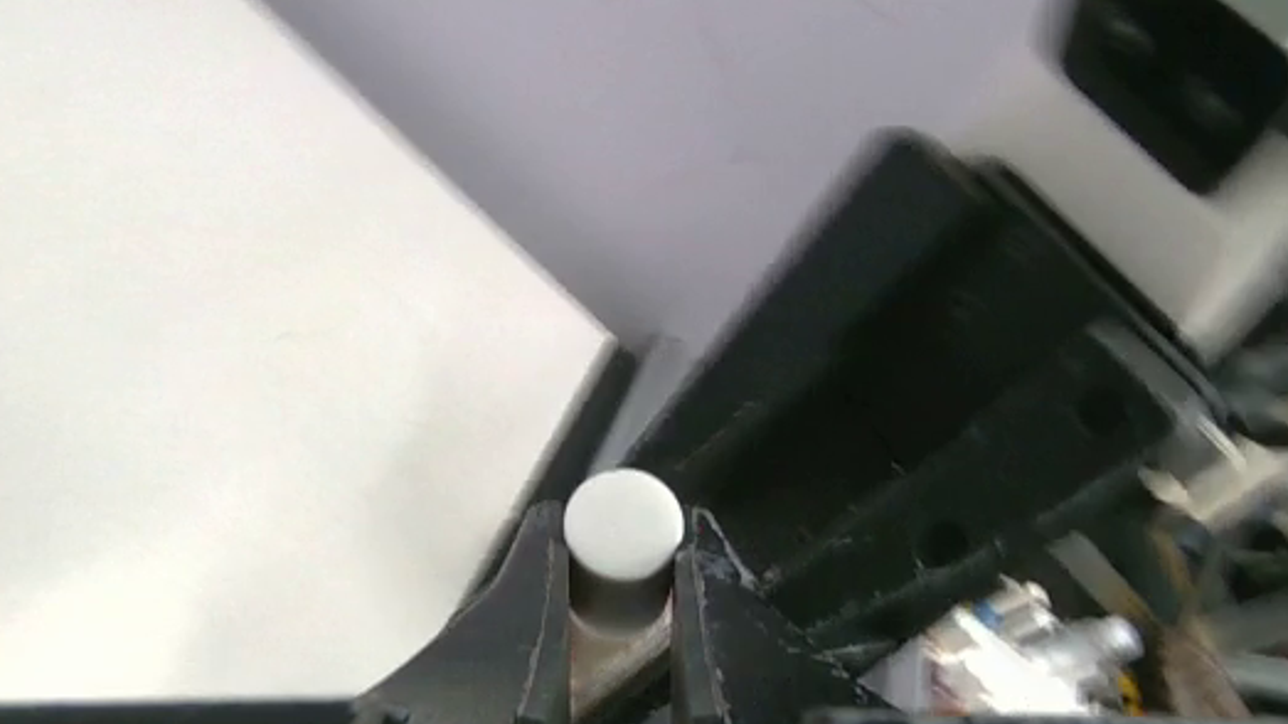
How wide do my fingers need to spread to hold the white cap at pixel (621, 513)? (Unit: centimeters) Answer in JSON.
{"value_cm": 1.6}

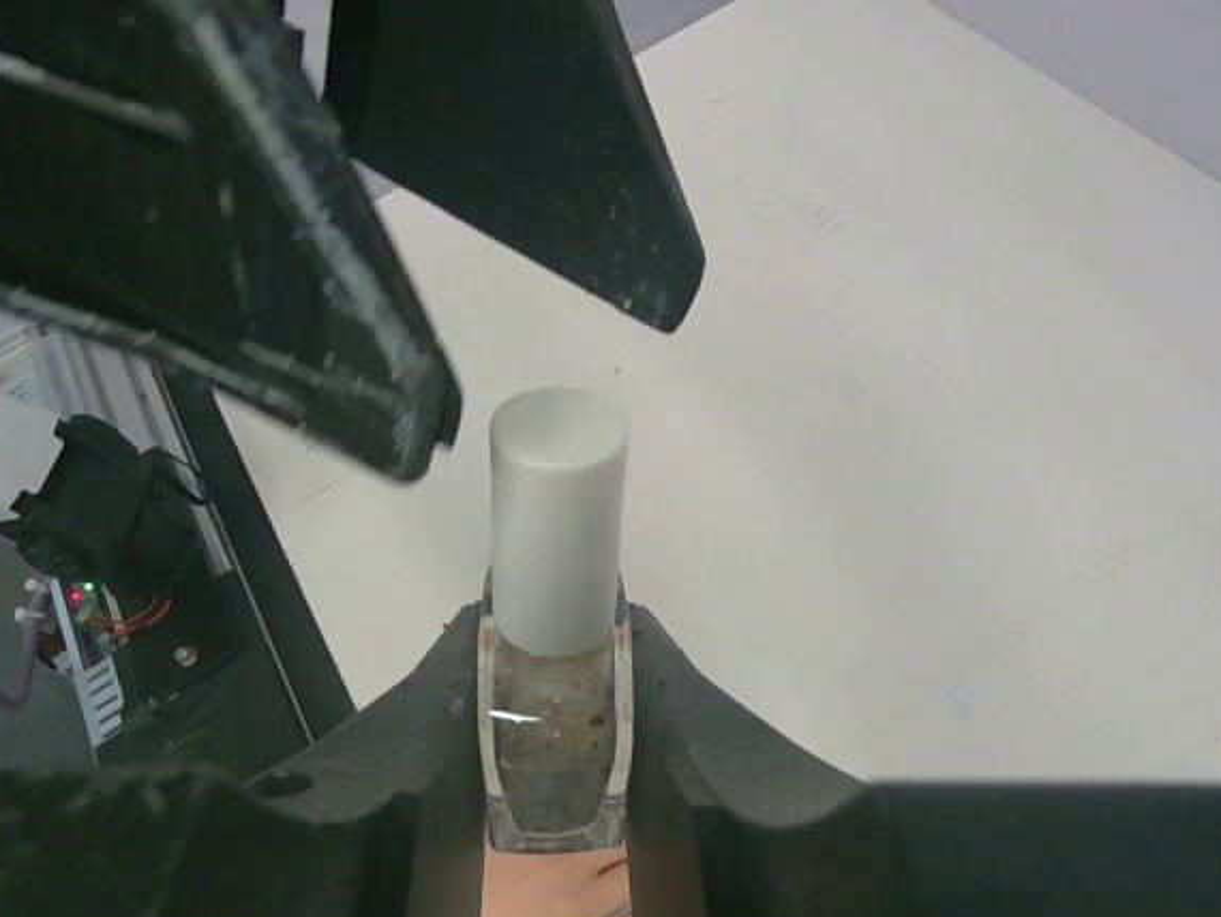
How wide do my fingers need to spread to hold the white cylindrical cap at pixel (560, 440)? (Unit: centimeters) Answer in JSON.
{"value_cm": 1.5}

